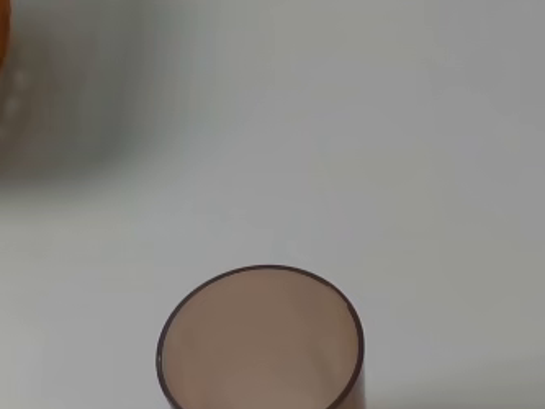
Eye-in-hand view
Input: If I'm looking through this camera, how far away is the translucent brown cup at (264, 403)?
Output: Along the camera's viewing axis, the translucent brown cup at (264, 403) is 39cm out.
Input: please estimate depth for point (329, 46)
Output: Relative to the camera, point (329, 46) sits at a depth of 55cm.
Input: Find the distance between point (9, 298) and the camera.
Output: The range from the camera to point (9, 298) is 46cm.
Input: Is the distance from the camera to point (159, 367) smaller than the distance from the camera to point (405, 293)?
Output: Yep
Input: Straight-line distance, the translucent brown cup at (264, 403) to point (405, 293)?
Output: The estimated distance from point (405, 293) to the translucent brown cup at (264, 403) is 9cm.
